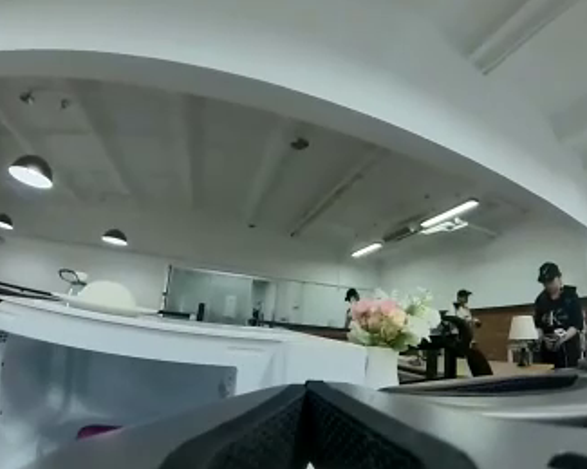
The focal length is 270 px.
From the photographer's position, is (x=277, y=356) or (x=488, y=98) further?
(x=488, y=98)

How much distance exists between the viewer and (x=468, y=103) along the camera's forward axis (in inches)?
72.04

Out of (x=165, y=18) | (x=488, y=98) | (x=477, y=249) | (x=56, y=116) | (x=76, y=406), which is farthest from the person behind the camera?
(x=477, y=249)

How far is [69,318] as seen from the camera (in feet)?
0.739

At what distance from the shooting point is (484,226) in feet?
14.255

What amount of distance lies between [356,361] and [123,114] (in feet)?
12.291

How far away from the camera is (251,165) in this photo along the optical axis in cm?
381.7

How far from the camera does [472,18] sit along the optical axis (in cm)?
168.4

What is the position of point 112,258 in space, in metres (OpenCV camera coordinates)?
(-3.363, 0.432, 4.527)

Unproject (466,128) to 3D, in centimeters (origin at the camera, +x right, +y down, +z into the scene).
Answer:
(125.6, -78.2, 171.9)

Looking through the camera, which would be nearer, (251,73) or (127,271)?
(251,73)

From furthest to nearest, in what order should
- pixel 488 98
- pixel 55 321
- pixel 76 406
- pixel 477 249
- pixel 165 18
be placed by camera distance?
pixel 477 249 > pixel 488 98 > pixel 165 18 > pixel 76 406 > pixel 55 321

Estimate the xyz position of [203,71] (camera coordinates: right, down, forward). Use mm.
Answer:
(-436, -793, 1178)

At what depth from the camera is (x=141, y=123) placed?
3.050 meters

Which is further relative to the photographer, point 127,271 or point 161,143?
point 127,271

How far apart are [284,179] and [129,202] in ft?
10.032

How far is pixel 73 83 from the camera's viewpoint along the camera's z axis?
2.334 metres

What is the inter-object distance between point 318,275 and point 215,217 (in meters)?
2.367

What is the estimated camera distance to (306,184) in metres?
4.152

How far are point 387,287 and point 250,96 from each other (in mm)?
5089

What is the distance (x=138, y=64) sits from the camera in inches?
43.73

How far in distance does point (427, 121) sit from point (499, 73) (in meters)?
1.486

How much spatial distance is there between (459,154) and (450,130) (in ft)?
0.599
